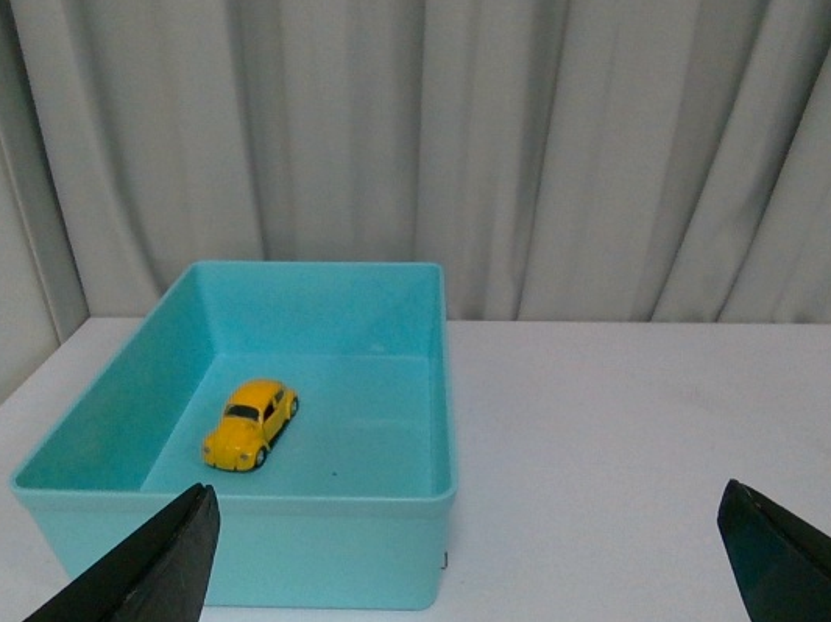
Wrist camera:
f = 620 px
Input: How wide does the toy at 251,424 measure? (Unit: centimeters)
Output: 4.3
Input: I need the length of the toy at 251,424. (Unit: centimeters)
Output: 8.2
